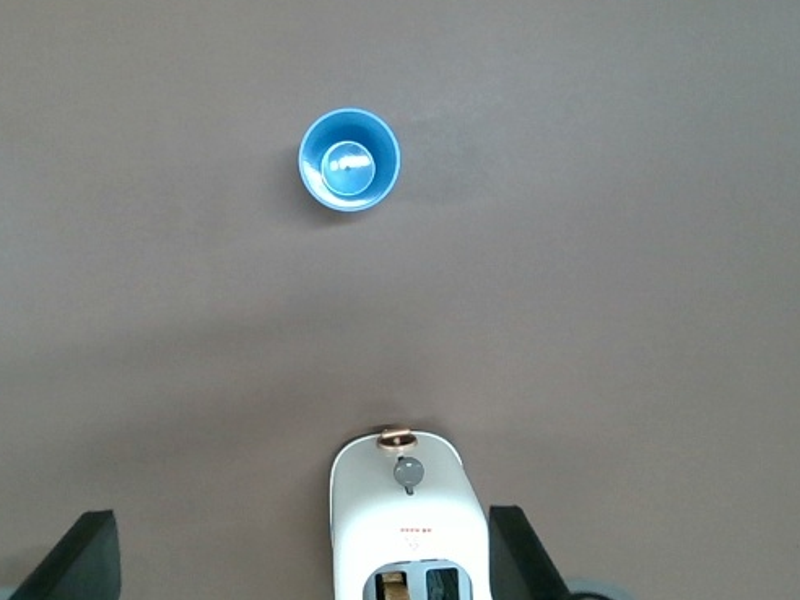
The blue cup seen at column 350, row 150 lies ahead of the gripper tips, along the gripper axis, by 0.423 metres.
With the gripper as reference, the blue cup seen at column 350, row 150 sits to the right.
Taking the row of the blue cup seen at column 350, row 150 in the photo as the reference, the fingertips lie below it.
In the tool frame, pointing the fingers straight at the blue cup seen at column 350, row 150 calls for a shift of 0.019 metres to the right and 0.138 metres up.
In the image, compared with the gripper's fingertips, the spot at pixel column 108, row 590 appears lower.
